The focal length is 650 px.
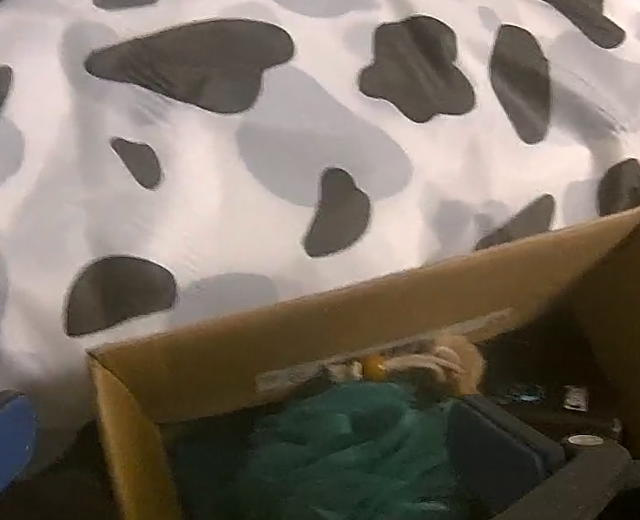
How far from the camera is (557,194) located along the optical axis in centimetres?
33.8

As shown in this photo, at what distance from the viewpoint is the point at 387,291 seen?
24.9cm

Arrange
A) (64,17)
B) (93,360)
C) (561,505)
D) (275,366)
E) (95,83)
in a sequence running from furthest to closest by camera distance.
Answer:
1. (64,17)
2. (95,83)
3. (275,366)
4. (93,360)
5. (561,505)

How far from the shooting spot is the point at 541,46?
0.360 metres

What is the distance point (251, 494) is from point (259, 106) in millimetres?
178

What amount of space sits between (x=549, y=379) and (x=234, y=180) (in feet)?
0.624

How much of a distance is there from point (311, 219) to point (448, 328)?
0.082 metres

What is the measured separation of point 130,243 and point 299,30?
157mm

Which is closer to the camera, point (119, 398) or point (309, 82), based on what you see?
point (119, 398)

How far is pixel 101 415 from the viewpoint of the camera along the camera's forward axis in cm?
20.6

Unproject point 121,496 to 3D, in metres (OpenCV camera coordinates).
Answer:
(-0.063, 0.078, 0.193)

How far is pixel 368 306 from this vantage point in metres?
0.254

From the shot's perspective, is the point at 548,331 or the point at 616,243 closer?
the point at 616,243

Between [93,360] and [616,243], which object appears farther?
[616,243]

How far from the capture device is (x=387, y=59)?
33.2 cm

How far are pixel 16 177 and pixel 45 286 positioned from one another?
5.2 centimetres

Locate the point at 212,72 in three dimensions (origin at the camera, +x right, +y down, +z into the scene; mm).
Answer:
(-53, -94, 311)

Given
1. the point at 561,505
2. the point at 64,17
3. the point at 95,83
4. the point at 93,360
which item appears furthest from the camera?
the point at 64,17

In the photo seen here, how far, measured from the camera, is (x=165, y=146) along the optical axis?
0.283 metres

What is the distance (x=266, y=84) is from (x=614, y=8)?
0.859 ft

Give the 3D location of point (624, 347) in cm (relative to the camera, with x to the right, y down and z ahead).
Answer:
(16.0, 4.5, 30.9)

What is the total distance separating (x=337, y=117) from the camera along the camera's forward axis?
30.8 centimetres

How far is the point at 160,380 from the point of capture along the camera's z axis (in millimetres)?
247
